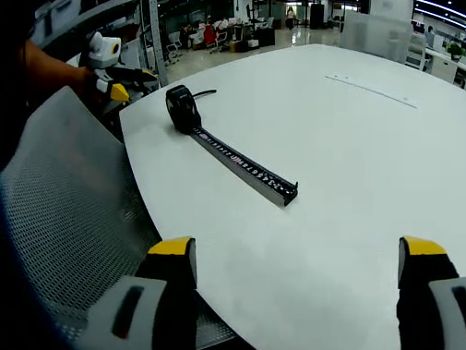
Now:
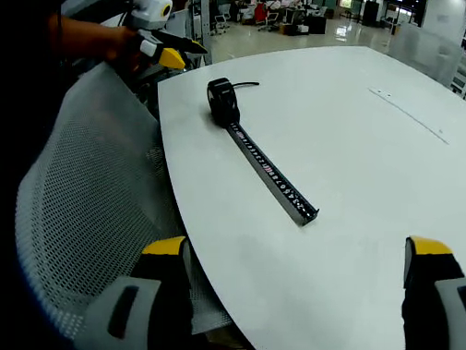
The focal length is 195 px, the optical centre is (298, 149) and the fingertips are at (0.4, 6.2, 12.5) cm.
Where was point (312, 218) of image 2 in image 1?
[293, 196]
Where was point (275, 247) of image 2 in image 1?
[259, 235]
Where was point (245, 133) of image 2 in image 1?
[209, 133]
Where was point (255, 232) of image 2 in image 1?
[236, 227]
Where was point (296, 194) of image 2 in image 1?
[270, 175]
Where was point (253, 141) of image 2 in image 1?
[217, 139]
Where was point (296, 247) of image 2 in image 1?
[282, 232]
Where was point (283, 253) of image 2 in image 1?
[270, 241]
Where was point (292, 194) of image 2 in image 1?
[266, 176]
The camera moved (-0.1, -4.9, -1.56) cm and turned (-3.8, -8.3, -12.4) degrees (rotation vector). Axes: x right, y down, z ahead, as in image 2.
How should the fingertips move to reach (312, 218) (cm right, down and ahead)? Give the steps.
Match in image 1: (293, 196)
Lens distortion: too large to triangulate
Estimated depth ~ 24.8 cm
Right of the camera ~ 1.8 cm
Down from the camera ~ 9.3 cm
Offset = (right, down, depth) - fingertips = (1.8, 9.3, 24.8) - (0.4, 6.2, 12.5) = (1.4, 3.1, 12.3) cm
Between the fingers? no
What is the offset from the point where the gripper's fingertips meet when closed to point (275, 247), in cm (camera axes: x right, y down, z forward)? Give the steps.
Match in image 1: (259, 235)
Lens distortion: too large to triangulate
Estimated depth ~ 22.2 cm
Right of the camera ~ -2.9 cm
Down from the camera ~ 12.3 cm
Offset = (right, down, depth) - fingertips = (-2.9, 12.3, 22.2) - (0.4, 6.2, 12.5) = (-3.3, 6.1, 9.7) cm
Between the fingers? no
